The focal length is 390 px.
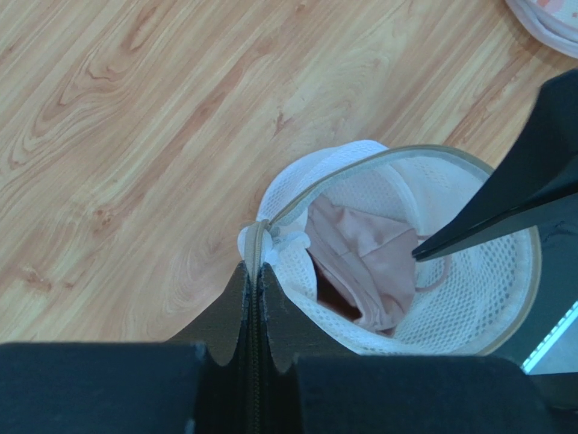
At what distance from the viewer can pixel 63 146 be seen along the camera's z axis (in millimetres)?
357

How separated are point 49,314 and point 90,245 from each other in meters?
0.08

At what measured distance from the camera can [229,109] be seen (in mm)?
374

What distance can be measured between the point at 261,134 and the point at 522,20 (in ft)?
0.89

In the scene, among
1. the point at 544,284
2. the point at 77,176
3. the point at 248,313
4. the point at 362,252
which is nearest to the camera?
the point at 248,313

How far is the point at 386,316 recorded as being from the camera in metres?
0.31

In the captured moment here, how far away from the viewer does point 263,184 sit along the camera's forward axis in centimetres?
38.2

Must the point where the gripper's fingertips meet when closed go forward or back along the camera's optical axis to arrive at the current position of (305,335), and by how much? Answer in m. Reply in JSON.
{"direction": "back", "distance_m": 0.067}

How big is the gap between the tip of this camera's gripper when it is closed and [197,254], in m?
0.24

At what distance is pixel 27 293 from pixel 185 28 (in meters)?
0.30

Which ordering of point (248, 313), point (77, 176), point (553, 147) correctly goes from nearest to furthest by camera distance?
1. point (248, 313)
2. point (553, 147)
3. point (77, 176)

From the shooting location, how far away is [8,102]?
349 millimetres

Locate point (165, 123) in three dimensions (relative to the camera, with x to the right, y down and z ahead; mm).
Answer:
(-119, -89, 368)

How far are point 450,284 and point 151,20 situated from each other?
350mm

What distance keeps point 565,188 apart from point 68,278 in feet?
1.27

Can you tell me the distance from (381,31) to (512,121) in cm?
15.9

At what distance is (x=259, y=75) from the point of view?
0.38m

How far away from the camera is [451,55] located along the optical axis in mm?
398

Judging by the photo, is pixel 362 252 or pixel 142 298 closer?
pixel 362 252

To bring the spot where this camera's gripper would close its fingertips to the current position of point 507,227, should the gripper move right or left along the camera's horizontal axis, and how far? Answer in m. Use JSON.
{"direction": "right", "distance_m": 0.103}

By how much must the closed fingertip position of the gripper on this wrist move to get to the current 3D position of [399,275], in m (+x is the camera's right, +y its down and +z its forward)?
(0.102, 0.028, 0.177)

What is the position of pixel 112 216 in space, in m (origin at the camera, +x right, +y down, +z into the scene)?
(-0.171, -0.001, 0.366)

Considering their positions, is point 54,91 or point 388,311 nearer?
point 388,311

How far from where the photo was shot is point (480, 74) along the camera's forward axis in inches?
15.82

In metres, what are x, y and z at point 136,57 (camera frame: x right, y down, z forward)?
(-0.146, -0.152, 0.362)

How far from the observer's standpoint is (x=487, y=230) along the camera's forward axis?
17.0cm

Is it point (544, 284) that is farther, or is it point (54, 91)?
point (544, 284)
